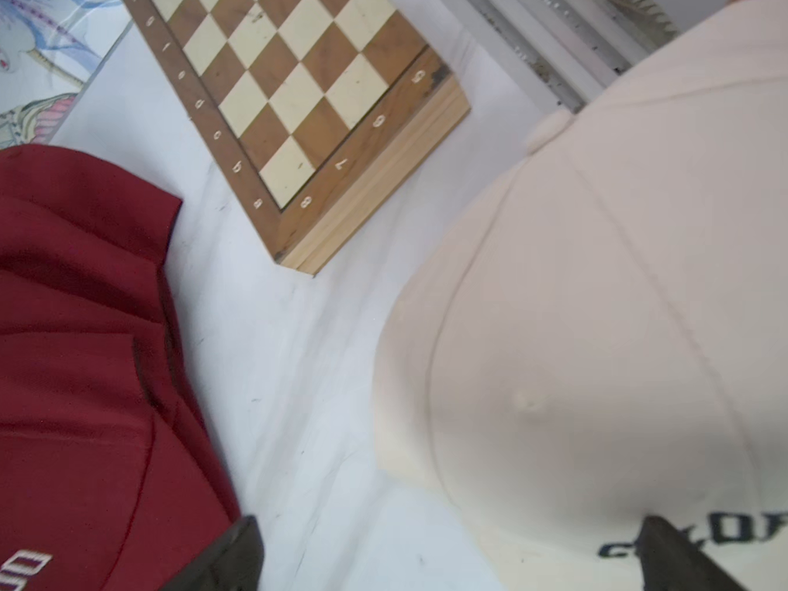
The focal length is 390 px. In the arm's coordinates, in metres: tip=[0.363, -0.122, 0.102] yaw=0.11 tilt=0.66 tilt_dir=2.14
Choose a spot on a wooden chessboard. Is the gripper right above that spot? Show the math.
Wooden chessboard: pixel (315, 89)
Going straight down, the gripper lands at: (515, 462)
Error right in the image: about -0.091 m
Error up in the image: about 0.169 m
Image right, in the arm's axes = (cos(yaw), sin(yaw)) = (cos(0.11), sin(0.11)) = (0.994, 0.110)
Image up, in the arm's axes = (-sin(yaw), cos(yaw)) = (-0.110, 0.994)
Move = error right * image right + error up * image up = -0.091 * (0.994, 0.110) + 0.169 * (-0.110, 0.994) = (-0.109, 0.158) m
Goal = tip + move = (0.363, -0.122) + (-0.109, 0.158) = (0.254, 0.036) m
Length of the move = sqrt((-0.109)^2 + 0.158^2) = 0.192 m
Lined up (within 0.02 m)? 0.192 >= 0.02, so no
